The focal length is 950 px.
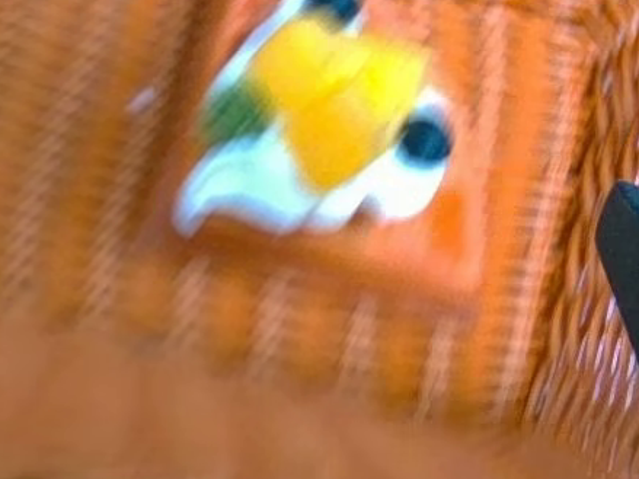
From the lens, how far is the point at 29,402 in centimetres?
20.6

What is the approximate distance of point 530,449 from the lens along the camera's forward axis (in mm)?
260

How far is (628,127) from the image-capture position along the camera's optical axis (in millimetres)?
286

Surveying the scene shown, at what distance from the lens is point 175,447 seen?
0.204 metres

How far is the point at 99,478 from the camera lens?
0.593ft

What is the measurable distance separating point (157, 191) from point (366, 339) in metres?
0.072

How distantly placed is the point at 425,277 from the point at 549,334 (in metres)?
0.040

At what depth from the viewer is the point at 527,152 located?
29.2 cm

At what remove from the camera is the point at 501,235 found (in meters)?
0.286

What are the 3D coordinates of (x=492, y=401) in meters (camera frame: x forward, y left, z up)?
(0.278, -0.048, -0.046)

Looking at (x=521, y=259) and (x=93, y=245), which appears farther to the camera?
(x=521, y=259)

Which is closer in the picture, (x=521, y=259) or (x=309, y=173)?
(x=309, y=173)

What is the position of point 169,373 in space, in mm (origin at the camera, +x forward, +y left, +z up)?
(246, 40, -35)

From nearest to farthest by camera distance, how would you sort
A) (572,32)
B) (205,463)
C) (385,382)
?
(205,463)
(385,382)
(572,32)

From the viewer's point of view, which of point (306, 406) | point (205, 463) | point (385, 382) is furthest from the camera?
point (385, 382)

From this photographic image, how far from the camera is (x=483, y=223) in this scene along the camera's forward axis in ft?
0.928

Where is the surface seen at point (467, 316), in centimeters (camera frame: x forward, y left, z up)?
(27.9, -4.1, -2.2)

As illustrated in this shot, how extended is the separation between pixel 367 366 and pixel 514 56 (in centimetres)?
10.3

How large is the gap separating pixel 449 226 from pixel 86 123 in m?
0.107

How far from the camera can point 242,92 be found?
259 mm

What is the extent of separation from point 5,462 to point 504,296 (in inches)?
6.19

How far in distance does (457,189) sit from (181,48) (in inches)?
3.50
